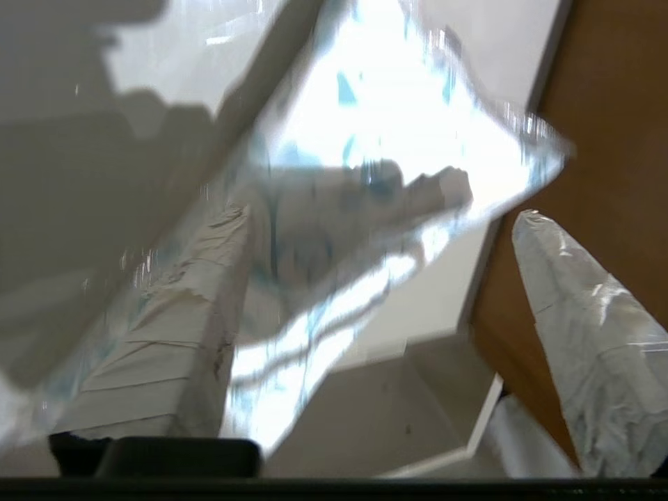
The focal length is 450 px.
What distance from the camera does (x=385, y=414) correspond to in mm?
538

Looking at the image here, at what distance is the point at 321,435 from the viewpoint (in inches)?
20.10

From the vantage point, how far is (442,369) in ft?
1.759

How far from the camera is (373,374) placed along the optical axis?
0.583 m

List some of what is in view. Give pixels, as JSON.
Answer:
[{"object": "tissue pack", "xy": [390, 126]}]

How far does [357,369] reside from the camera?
1.917ft
